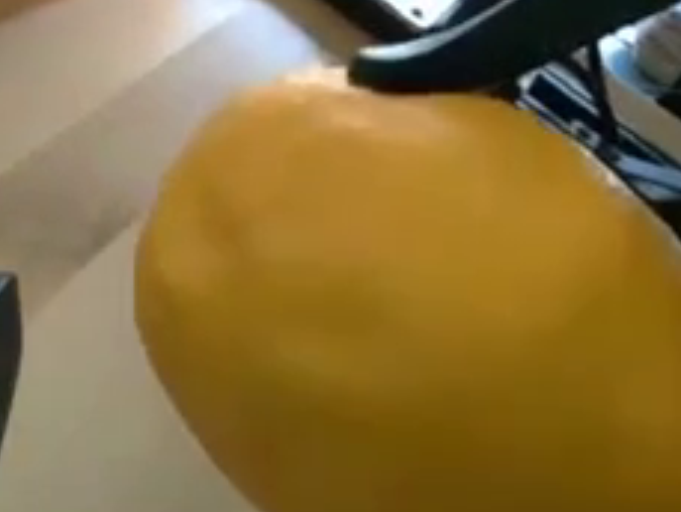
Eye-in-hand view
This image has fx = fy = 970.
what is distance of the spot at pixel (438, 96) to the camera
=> 11.6 cm.
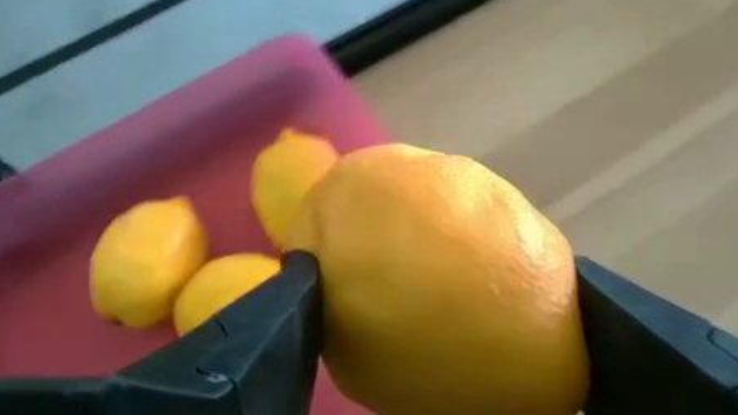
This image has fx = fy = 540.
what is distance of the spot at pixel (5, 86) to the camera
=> 156.1 cm.
